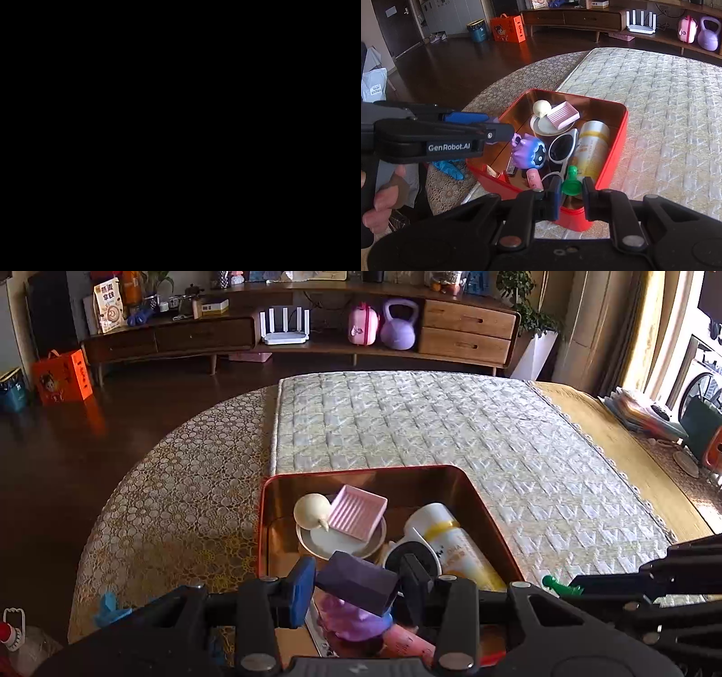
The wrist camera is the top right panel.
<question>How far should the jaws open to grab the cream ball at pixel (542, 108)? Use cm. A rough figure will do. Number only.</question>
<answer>3</answer>
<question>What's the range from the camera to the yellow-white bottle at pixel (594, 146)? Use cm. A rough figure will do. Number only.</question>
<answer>27</answer>
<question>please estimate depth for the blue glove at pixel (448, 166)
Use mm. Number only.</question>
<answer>325</answer>
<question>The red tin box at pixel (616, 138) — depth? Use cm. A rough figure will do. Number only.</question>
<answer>26</answer>
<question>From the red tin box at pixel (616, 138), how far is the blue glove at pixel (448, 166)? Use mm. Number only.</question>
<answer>290</answer>
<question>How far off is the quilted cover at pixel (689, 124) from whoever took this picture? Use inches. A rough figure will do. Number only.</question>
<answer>14</answer>
